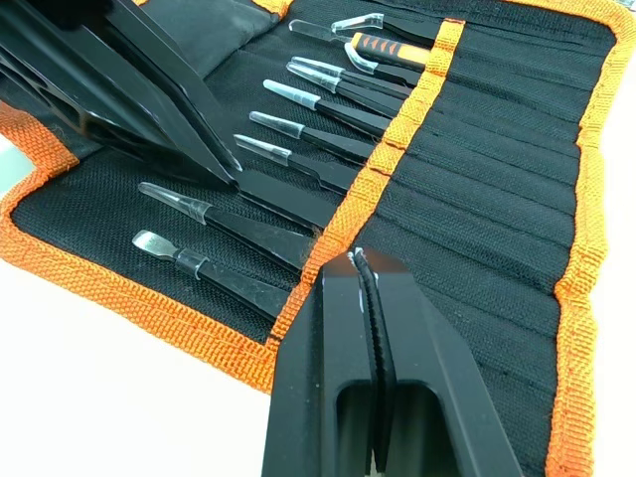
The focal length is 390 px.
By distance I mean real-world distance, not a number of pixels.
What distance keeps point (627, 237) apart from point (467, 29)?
0.380 feet

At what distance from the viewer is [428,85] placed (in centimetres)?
15.5

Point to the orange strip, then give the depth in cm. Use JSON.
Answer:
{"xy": [393, 149], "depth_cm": 13.2}

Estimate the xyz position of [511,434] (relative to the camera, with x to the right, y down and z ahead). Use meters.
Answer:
(0.041, 0.042, 0.082)

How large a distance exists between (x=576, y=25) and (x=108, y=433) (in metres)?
0.237

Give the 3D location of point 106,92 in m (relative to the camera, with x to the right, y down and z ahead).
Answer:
(-0.055, -0.037, 0.100)

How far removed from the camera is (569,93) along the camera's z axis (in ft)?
0.520

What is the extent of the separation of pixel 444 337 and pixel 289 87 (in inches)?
4.61

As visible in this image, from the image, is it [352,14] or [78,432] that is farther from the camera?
[352,14]

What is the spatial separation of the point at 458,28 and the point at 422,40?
0.019m

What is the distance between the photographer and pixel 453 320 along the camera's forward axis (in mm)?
97

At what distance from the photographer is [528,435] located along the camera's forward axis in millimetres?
82

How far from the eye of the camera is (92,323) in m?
0.096

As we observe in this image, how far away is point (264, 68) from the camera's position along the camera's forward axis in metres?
0.161

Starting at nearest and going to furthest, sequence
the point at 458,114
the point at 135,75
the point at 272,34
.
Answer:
1. the point at 135,75
2. the point at 458,114
3. the point at 272,34

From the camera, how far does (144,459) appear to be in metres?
0.080

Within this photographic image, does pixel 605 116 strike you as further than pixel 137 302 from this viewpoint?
Yes

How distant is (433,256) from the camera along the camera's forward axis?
10.9 centimetres
